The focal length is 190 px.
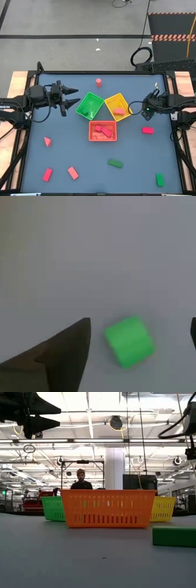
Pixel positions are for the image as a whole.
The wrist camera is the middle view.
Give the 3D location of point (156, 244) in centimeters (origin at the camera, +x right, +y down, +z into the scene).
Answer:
(5.5, -4.6, 17.0)

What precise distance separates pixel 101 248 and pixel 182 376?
13.7 cm

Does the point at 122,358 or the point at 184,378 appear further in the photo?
the point at 184,378

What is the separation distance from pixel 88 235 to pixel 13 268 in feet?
0.213

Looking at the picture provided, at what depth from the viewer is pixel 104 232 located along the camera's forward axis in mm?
167

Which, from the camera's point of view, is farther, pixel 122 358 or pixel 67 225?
pixel 67 225

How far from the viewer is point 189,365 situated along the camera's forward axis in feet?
0.547

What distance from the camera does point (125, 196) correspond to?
17.0cm

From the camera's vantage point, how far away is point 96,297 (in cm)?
16.3

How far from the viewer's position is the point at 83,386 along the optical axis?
15.8 cm

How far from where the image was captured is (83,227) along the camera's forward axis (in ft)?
0.543

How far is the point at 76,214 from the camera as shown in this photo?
165 mm

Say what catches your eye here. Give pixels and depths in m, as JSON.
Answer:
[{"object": "small green block", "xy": [129, 341], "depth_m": 0.144}]

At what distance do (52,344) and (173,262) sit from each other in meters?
0.140

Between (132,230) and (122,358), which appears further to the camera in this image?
(132,230)

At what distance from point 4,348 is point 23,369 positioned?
11.9 centimetres

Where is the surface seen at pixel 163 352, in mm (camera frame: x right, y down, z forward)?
(59, 53, 165)

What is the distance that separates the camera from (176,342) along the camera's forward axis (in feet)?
0.548
